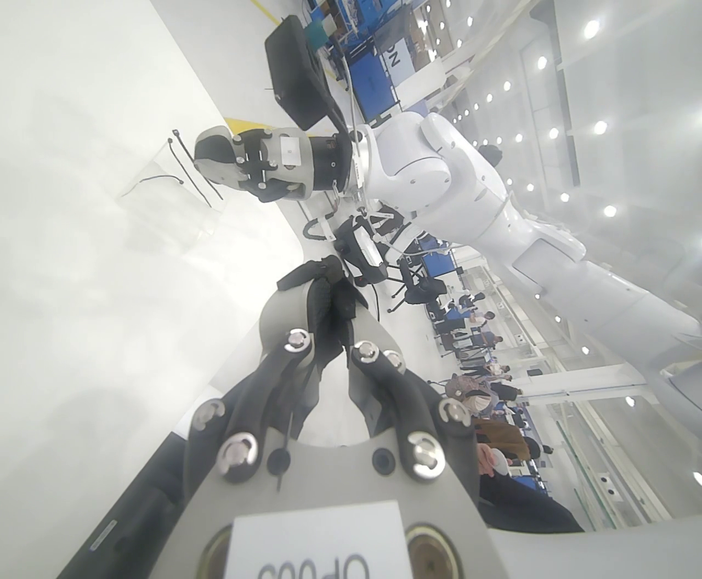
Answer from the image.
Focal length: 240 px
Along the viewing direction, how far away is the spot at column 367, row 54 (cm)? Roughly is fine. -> I'd say 444 cm.
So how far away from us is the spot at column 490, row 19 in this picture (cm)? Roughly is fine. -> It's 458 cm away.
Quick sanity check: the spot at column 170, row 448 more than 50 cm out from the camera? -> No
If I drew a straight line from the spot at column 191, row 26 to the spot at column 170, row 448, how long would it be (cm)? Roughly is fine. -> Looks like 245 cm.
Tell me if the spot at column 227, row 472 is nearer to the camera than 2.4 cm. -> No
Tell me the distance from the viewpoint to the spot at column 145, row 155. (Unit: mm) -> The spot at column 145, row 155 sits about 314 mm away.
